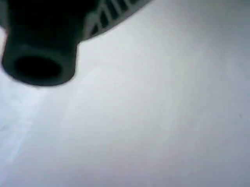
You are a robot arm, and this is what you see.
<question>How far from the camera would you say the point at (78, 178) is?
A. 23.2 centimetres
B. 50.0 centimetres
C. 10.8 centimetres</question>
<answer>A</answer>
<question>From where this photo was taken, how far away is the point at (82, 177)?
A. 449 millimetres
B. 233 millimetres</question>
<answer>B</answer>
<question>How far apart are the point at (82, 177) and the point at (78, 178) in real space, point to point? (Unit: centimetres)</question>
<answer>0.6 centimetres</answer>
